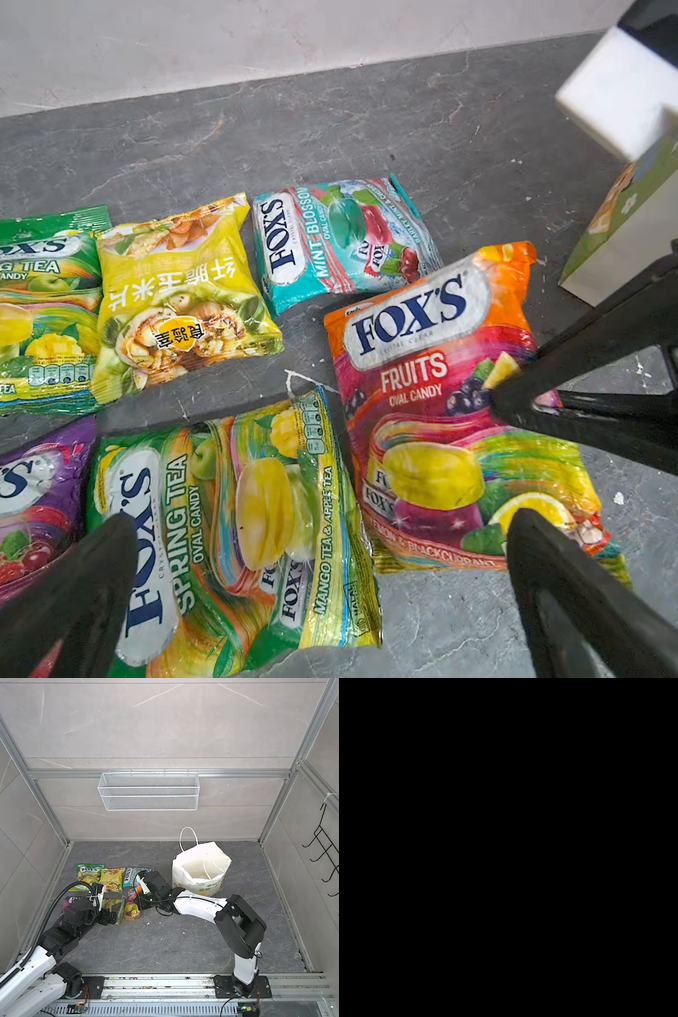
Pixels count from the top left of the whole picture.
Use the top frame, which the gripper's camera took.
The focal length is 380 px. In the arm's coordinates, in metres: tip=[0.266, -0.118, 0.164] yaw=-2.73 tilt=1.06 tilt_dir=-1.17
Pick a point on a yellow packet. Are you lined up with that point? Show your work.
Yellow packet: pixel (181, 300)
Spot straight below the gripper: (318, 566)
Offset right in the picture ≈ -0.091 m
Offset up in the picture ≈ 0.142 m
Picture right, in the arm's axes = (cos(yaw), sin(yaw)) = (cos(-2.73), sin(-2.73)) = (-0.916, -0.400)
Picture up, in the arm's axes = (-sin(yaw), cos(yaw)) = (0.400, -0.916)
Move = offset right × picture right + offset up × picture up = -0.091 × (-0.916, -0.400) + 0.142 × (0.400, -0.916) = (0.140, -0.094) m
Target = tip + move = (0.266, -0.118) + (0.140, -0.094) = (0.406, -0.212) m
Distance to move = √(0.140² + (-0.094)²) = 0.169 m
Lined up (within 0.02 m)? 0.169 ≥ 0.02, so no
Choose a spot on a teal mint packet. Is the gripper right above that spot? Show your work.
Teal mint packet: pixel (339, 241)
Spot straight below the gripper: (318, 566)
Offset right in the picture ≈ 0.018 m
Offset up in the picture ≈ 0.204 m
Picture right, in the arm's axes = (cos(yaw), sin(yaw)) = (cos(-2.73), sin(-2.73)) = (-0.916, -0.400)
Picture up, in the arm's axes = (-sin(yaw), cos(yaw)) = (0.400, -0.916)
Move = offset right × picture right + offset up × picture up = 0.018 × (-0.916, -0.400) + 0.204 × (0.400, -0.916) = (0.065, -0.194) m
Target = tip + move = (0.266, -0.118) + (0.065, -0.194) = (0.331, -0.312) m
Distance to move = √(0.065² + (-0.194)²) = 0.205 m
Lined up (within 0.02 m)? 0.205 ≥ 0.02, so no
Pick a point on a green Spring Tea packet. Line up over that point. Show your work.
Green Spring Tea packet: pixel (5, 306)
Spot straight below the gripper: (318, 566)
Offset right in the picture ≈ -0.209 m
Offset up in the picture ≈ 0.140 m
Picture right, in the arm's axes = (cos(yaw), sin(yaw)) = (cos(-2.73), sin(-2.73)) = (-0.916, -0.400)
Picture up, in the arm's axes = (-sin(yaw), cos(yaw)) = (0.400, -0.916)
Move = offset right × picture right + offset up × picture up = -0.209 × (-0.916, -0.400) + 0.140 × (0.400, -0.916) = (0.247, -0.045) m
Target = tip + move = (0.266, -0.118) + (0.247, -0.045) = (0.513, -0.163) m
Distance to move = √(0.247² + (-0.045)²) = 0.251 m
Already lined up (within 0.02 m)? 0.251 ≥ 0.02, so no
